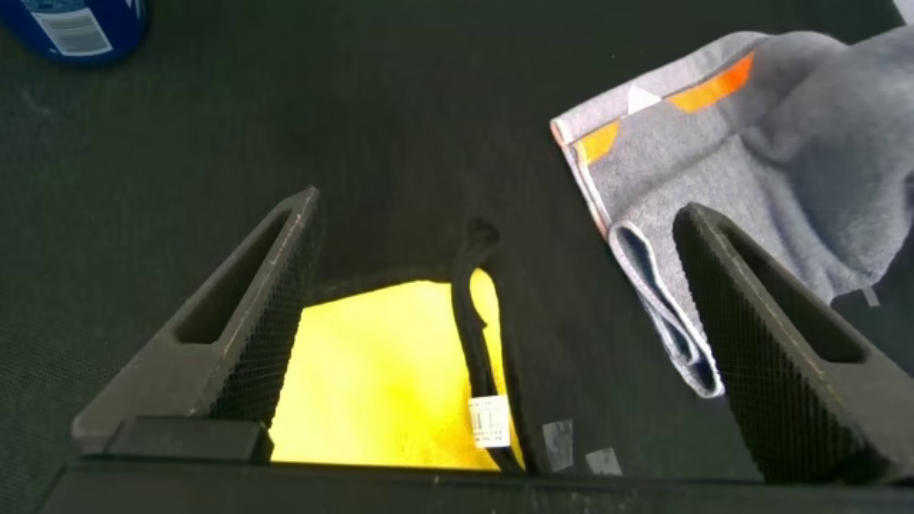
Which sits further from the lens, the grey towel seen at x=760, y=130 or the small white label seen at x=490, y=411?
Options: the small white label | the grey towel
the grey towel
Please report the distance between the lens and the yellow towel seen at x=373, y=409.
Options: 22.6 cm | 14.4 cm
22.6 cm
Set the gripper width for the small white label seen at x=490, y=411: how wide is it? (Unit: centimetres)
1.8 cm.
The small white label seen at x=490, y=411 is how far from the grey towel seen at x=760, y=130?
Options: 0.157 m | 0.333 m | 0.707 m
0.333 m
